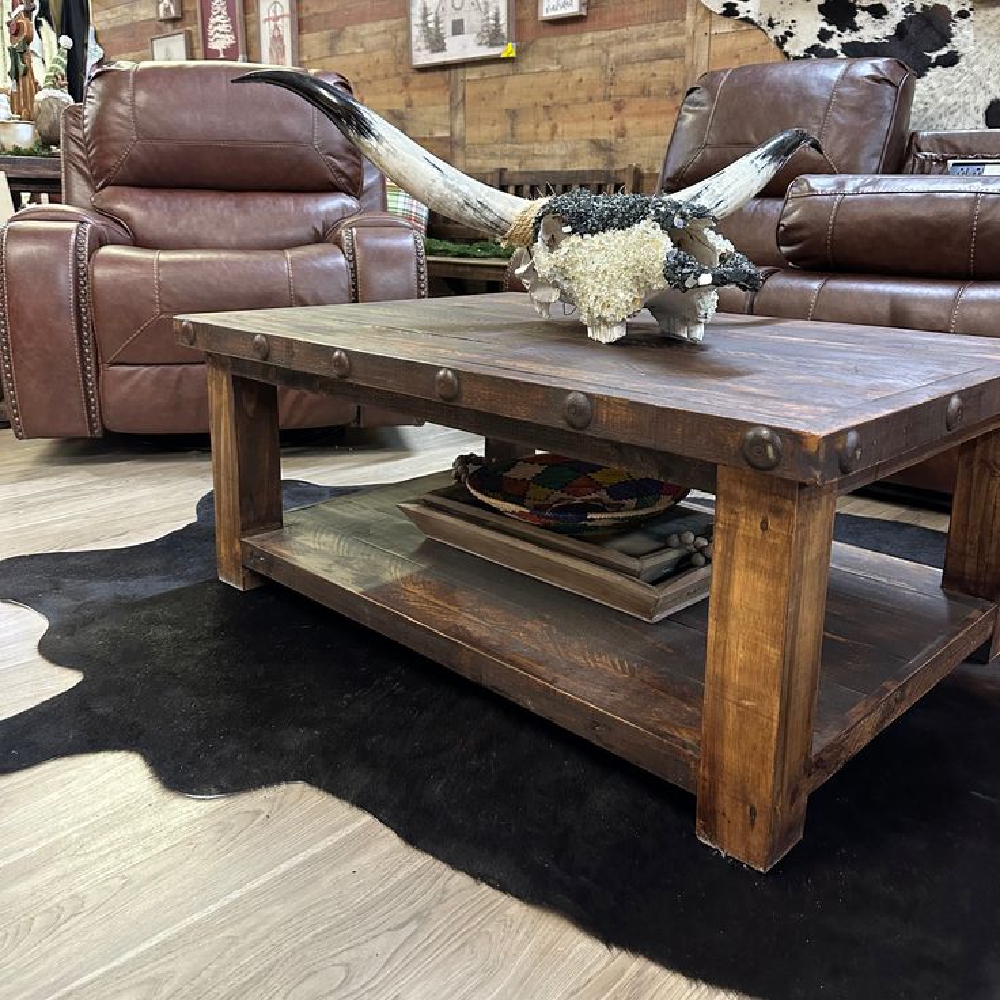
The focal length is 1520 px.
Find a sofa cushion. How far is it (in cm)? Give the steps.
Pixel: (211, 132)
Edge pixels: (83, 113), (360, 156)
Size in the image = √((360 - 83)² + (156 - 113)²) = 280 px
Physical size ≈ 66.8 cm
Depth = focal length × physical size / size in the image = 1520 × 66.8 / 280 = 362.6 cm
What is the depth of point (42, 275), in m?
3.147
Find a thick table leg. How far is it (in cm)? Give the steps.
Pixel: (762, 663)
Edge pixels: (749, 862), (776, 478)
Size in the image = √((776 - 749)² + (862 - 478)²) = 385 px
Physical size ≈ 42.4 cm
Depth = focal length × physical size / size in the image = 1520 × 42.4 / 385 = 167.4 cm
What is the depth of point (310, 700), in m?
2.062
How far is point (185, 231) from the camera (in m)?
3.557
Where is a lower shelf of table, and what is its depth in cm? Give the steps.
Pixel: (613, 646)
Edge pixels: (243, 559), (939, 678)
Size in the image = √((939 - 243)² + (678 - 559)²) = 706 px
Physical size ≈ 93.5 cm
Depth = focal length × physical size / size in the image = 1520 × 93.5 / 706 = 201.3 cm
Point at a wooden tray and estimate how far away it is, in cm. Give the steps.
Pixel: (565, 555)
Edge pixels: (400, 508), (707, 593)
Size in the image = √((707 - 400)² + (593 - 508)²) = 319 px
Physical size ≈ 44.8 cm
Depth = focal length × physical size / size in the image = 1520 × 44.8 / 319 = 213.5 cm
